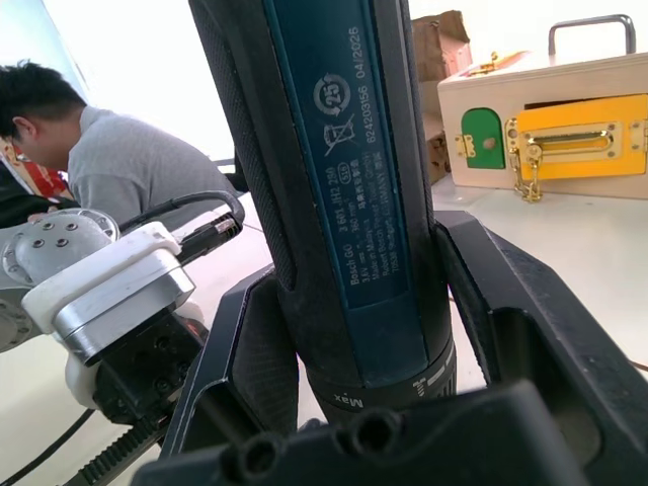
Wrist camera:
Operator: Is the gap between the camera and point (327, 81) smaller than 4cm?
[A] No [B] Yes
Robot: A
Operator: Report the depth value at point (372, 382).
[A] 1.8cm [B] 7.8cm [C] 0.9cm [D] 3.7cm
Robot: B
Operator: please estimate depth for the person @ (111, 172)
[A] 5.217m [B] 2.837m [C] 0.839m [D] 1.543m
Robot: C
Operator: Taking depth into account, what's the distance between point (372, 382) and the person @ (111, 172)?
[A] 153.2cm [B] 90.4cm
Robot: B
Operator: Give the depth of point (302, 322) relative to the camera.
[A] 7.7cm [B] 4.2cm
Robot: A
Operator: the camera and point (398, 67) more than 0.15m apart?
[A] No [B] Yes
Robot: A
